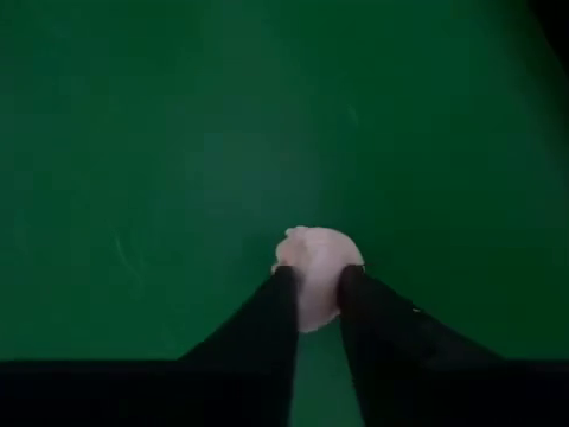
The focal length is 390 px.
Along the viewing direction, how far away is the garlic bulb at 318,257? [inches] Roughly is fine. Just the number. 4
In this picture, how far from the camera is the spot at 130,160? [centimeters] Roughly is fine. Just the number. 14
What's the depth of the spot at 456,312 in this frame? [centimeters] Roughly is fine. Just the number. 12
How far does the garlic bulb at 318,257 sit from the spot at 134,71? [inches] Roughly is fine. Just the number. 4
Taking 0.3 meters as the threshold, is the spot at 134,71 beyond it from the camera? no
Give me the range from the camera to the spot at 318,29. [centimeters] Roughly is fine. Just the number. 13
